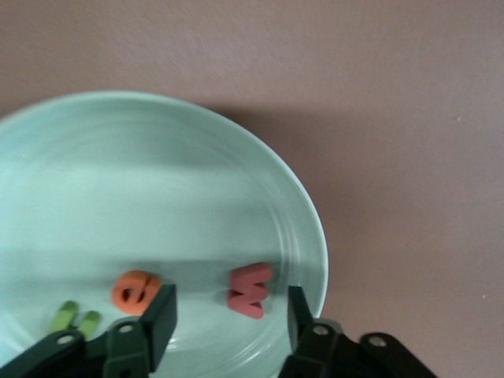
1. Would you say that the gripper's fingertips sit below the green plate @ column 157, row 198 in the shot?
yes
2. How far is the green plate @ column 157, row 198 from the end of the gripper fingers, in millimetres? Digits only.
70
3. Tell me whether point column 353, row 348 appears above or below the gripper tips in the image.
below
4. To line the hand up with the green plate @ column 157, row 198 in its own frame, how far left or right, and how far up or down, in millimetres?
left 42, then up 55
